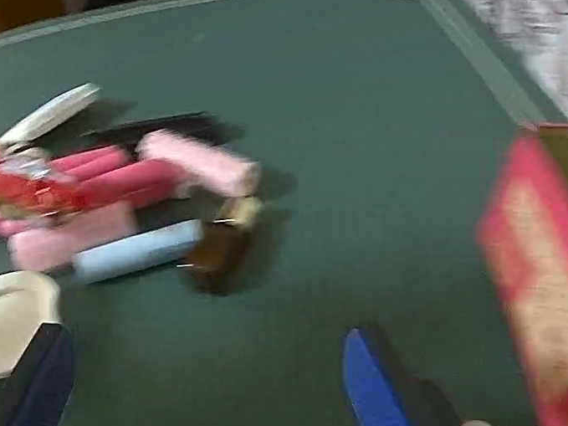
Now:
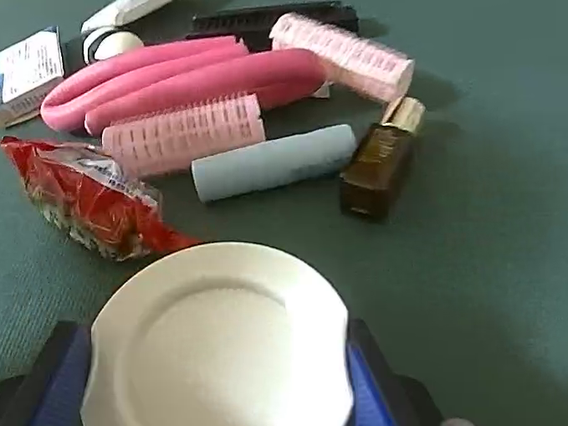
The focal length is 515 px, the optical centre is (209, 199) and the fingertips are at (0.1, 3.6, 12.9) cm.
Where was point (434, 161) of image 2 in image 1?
[271, 241]
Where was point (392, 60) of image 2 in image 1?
[236, 164]
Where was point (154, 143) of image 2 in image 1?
[50, 242]
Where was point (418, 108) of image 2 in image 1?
[252, 203]
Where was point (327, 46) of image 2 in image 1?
[186, 155]
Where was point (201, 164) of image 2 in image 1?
[83, 256]
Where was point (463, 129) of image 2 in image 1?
[298, 213]
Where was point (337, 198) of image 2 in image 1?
[186, 277]
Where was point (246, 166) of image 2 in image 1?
[118, 256]
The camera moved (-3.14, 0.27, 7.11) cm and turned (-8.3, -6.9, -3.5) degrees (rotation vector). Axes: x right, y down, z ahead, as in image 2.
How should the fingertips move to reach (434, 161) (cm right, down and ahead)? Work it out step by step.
Same point in image 1: (271, 241)
Lens distortion: too large to triangulate
Estimated depth ~ 20.7 cm
Right of the camera ~ 9.8 cm
Down from the camera ~ -1.6 cm
From the fingertips = (right, down, depth) - fingertips = (9.8, -1.6, 20.7) - (0.1, 3.6, 12.9) = (9.7, -5.2, 7.8) cm
Would the fingertips close on that exact spot? no
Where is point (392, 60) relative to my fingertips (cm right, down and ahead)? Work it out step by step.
Same point in image 1: (236, 164)
Lens distortion: too large to triangulate
Estimated depth ~ 22.2 cm
Right of the camera ~ 8.5 cm
Down from the camera ~ -6.4 cm
From the fingertips = (right, down, depth) - fingertips = (8.5, -6.4, 22.2) - (0.1, 3.6, 12.9) = (8.4, -10.0, 9.3) cm
Would the fingertips close on that exact spot? no
